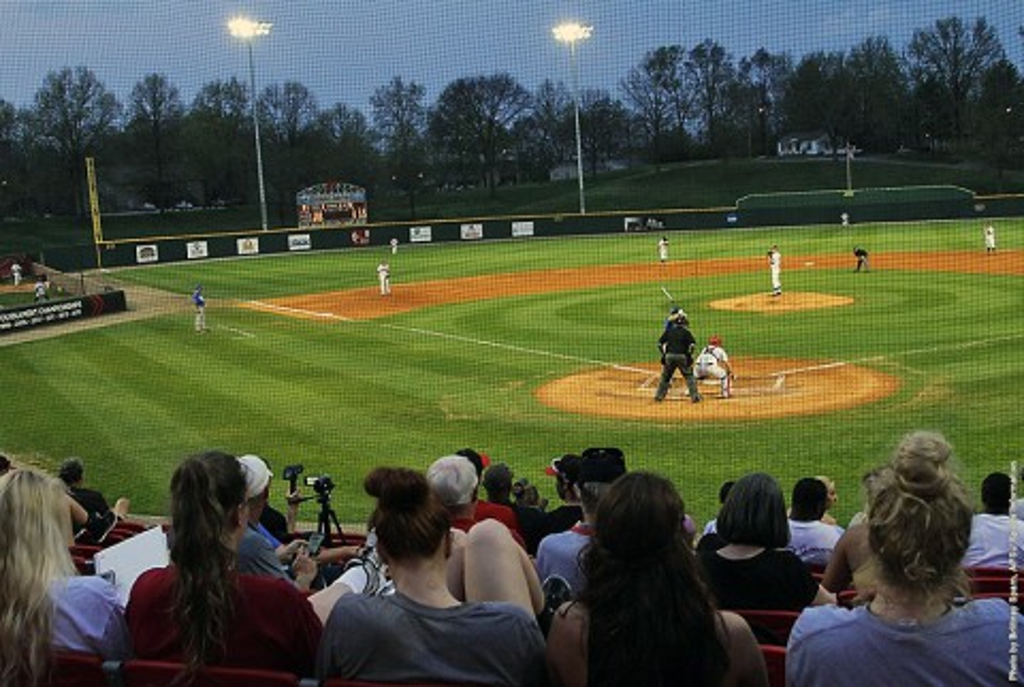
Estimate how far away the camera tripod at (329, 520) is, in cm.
644.5
